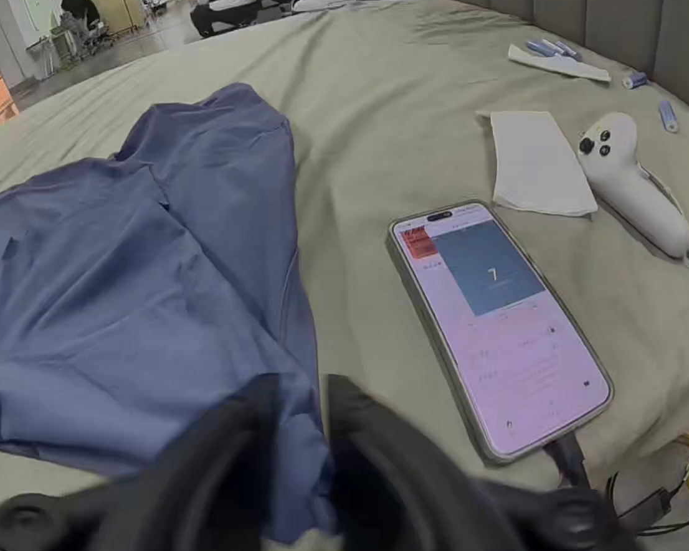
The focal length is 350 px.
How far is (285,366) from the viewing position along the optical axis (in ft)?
0.45

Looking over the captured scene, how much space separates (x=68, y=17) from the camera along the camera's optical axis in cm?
390.4

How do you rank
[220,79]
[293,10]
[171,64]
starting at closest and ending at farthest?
[220,79] → [171,64] → [293,10]

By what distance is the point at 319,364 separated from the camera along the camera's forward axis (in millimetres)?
175

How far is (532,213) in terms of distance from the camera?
0.22m

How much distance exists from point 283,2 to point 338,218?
16.663 feet

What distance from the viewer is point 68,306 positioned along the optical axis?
0.17 metres

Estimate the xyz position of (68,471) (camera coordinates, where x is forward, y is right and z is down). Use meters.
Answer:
(0.125, -0.132, 0.106)

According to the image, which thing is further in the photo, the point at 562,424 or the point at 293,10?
the point at 293,10

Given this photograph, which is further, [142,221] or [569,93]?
[569,93]

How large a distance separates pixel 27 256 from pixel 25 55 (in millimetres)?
7876

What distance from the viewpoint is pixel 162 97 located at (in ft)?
1.56

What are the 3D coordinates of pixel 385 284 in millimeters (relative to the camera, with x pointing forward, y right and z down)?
(205, 24, 5)

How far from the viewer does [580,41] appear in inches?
18.35

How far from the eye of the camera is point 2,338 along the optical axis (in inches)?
6.48

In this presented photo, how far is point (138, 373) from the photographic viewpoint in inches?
5.40

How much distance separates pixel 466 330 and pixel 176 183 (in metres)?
0.21

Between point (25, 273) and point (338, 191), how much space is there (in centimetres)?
27.0

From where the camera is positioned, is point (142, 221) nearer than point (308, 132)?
Yes

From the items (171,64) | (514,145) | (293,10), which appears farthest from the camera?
(293,10)

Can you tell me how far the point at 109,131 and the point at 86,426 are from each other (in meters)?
0.47

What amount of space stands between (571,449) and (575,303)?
3.20 inches

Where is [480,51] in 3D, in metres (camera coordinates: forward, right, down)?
(0.447, 0.220, -0.331)
